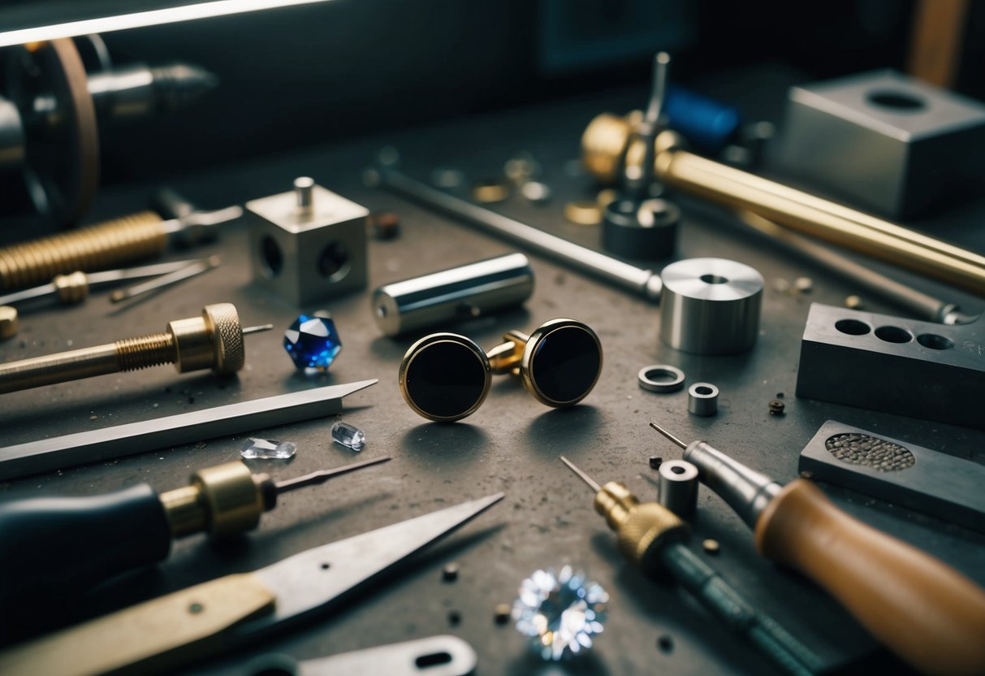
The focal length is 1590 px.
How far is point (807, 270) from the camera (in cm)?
37.4
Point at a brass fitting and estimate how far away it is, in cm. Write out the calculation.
Position in the image: (218, 501)
Endpoints: (166, 513), (271, 491)
Size in pixels = sqrt((271 - 166)^2 + (513 - 491)^2) = 107 px
Real size: about 1.8 cm
Depth = focal length * real size / size in pixels = 1590 * 1.8 / 107 = 26.7 cm
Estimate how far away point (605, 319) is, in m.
0.352
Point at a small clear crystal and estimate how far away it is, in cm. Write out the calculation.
Position in the image: (559, 612)
Endpoints: (512, 614), (605, 611)
Size in pixels = sqrt((605 - 512)^2 + (614 - 611)^2) = 93 px
Real size: about 1.5 cm
Depth = focal length * real size / size in pixels = 1590 * 1.5 / 93 = 25.6 cm
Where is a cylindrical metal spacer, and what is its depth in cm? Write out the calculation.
Position in the image: (453, 295)
Endpoints: (374, 314), (532, 273)
Size in pixels = sqrt((532 - 374)^2 + (314 - 273)^2) = 163 px
Real size: about 3.5 cm
Depth = focal length * real size / size in pixels = 1590 * 3.5 / 163 = 34.1 cm
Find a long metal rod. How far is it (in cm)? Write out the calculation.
Position in the image: (527, 236)
Endpoints: (378, 172), (659, 291)
Size in pixels = sqrt((659 - 378)^2 + (291 - 172)^2) = 305 px
Real size: about 7.3 cm
Depth = focal length * real size / size in pixels = 1590 * 7.3 / 305 = 38.1 cm
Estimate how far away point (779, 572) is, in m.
0.272
